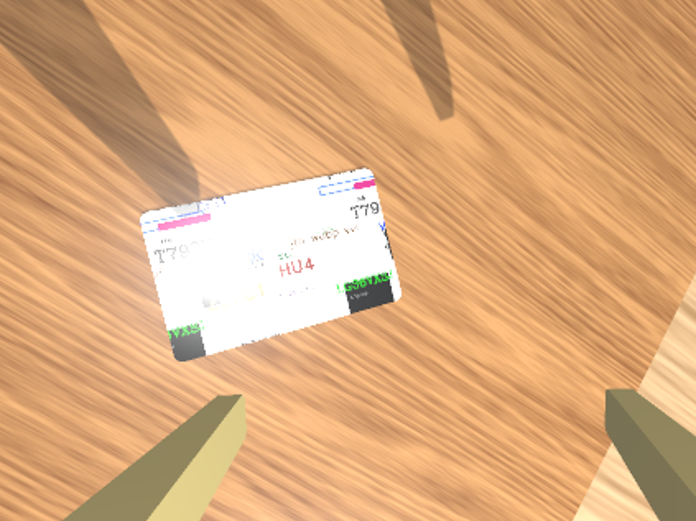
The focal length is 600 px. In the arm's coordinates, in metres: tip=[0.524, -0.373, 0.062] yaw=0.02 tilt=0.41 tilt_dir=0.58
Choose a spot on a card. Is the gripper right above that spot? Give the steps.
Card: at (269, 262)
Spot straight below the gripper: (354, 367)
Error right in the image ≈ -0.032 m
Error up in the image ≈ 0.042 m
Image right, in the arm's axes = (cos(yaw), sin(yaw)) = (cos(0.02), sin(0.02)) = (1.000, 0.020)
Image up, in the arm's axes = (-sin(yaw), cos(yaw)) = (-0.020, 1.000)
Move = error right × image right + error up × image up = -0.032 × (1.000, 0.020) + 0.042 × (-0.020, 1.000) = (-0.033, 0.041) m
Goal = tip + move = (0.524, -0.373) + (-0.033, 0.041) = (0.491, -0.332) m
Distance to move = √((-0.033)² + 0.041²) = 0.053 m
Lined up (within 0.02 m)? 0.053 ≥ 0.02, so no
